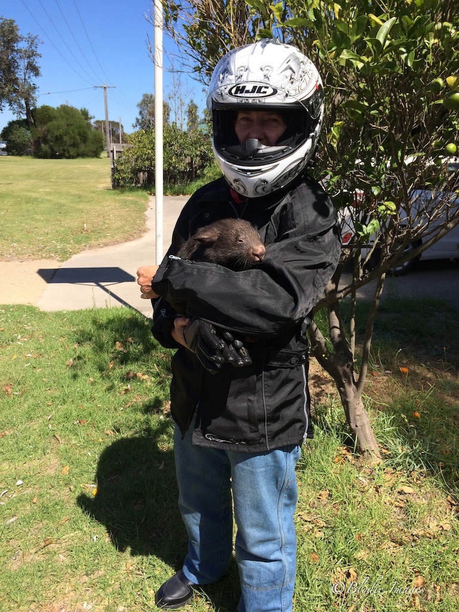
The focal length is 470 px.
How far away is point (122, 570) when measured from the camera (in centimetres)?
265

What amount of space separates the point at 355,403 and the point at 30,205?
1477cm

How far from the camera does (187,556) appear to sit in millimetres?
2428

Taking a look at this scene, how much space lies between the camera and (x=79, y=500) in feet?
10.3

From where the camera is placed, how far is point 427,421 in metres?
3.45

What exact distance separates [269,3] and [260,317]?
162cm

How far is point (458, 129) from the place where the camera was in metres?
2.21

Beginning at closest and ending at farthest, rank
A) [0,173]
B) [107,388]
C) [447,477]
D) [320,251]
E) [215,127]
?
[320,251]
[215,127]
[447,477]
[107,388]
[0,173]

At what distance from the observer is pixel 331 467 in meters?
3.12

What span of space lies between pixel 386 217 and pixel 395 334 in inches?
116

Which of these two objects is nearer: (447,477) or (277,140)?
(277,140)

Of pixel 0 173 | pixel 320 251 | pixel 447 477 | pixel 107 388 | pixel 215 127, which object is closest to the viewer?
pixel 320 251

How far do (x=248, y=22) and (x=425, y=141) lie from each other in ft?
4.09

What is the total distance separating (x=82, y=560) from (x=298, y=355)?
190cm

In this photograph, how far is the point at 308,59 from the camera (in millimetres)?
1837

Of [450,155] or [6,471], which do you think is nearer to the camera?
[450,155]

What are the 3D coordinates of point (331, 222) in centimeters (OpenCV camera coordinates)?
(38, -31, 175)

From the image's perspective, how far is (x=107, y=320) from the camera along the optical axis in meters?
5.62

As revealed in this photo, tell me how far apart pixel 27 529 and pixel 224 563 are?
1325 mm

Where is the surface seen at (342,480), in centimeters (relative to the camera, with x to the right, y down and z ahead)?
(72, 112, 303)

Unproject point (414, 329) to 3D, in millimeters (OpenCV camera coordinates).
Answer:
(2004, 256, 5113)

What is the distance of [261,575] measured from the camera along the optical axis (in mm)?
1919

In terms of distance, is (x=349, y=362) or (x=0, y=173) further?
(x=0, y=173)
